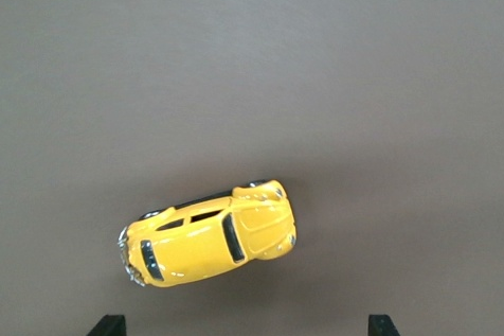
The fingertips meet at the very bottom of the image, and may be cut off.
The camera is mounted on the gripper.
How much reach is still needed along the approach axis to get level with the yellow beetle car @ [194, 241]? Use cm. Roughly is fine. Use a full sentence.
Projected onto the approach axis, the distance from the fingertips to the yellow beetle car @ [194, 241] comes to 7 cm.
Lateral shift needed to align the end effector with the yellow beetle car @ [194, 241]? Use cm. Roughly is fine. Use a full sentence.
Seen from the wrist camera, the yellow beetle car @ [194, 241] is offset from the fingertips by 4 cm left.
